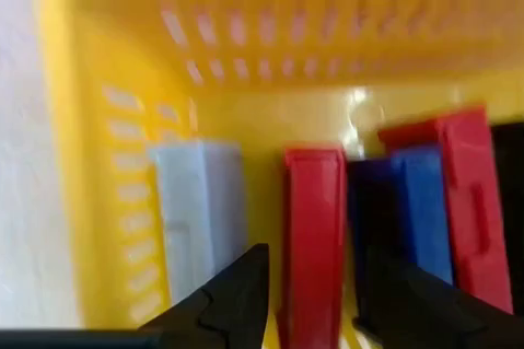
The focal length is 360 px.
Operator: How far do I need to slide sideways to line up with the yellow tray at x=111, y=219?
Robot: Left 0.049 metres
